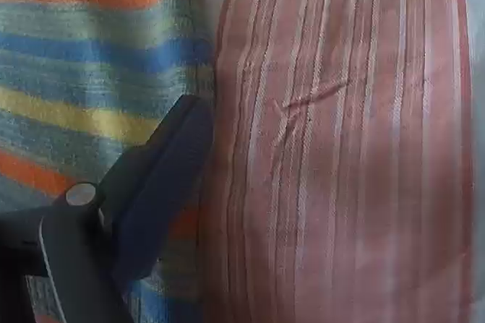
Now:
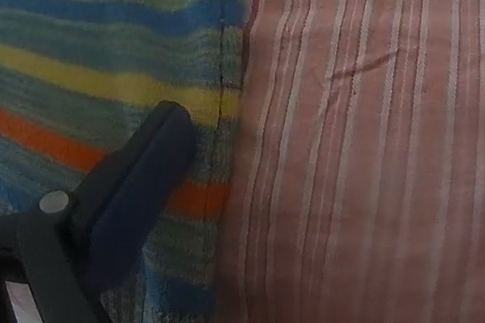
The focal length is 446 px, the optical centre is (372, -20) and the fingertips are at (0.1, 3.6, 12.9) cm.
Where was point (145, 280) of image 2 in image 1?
[140, 298]
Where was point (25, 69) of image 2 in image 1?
[9, 107]
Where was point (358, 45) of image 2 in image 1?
[312, 76]
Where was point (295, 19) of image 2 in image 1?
[255, 54]
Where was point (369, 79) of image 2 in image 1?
[323, 107]
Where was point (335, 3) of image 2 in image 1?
[291, 39]
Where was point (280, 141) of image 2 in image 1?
[247, 167]
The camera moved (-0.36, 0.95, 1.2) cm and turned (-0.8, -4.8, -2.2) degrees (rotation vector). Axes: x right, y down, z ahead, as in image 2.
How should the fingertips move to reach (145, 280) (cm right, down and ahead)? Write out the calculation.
Match in image 1: (140, 298)
Lens distortion: too large to triangulate
Estimated depth ≈ 8.7 cm
Right of the camera ≈ -6.0 cm
Down from the camera ≈ 7.9 cm
From the fingertips = (right, down, depth) − fingertips = (-6.0, 7.9, 8.7) − (0.1, 3.6, 12.9) = (-6.1, 4.3, -4.2) cm
Between the fingers? no
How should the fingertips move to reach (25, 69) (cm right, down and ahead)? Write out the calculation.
Match in image 1: (9, 107)
Lens distortion: too large to triangulate
Estimated depth ≈ 13.0 cm
Right of the camera ≈ -13.3 cm
Down from the camera ≈ 3.4 cm
From the fingertips = (right, down, depth) − fingertips = (-13.3, 3.4, 13.0) − (0.1, 3.6, 12.9) = (-13.4, -0.2, 0.1) cm
Between the fingers? no
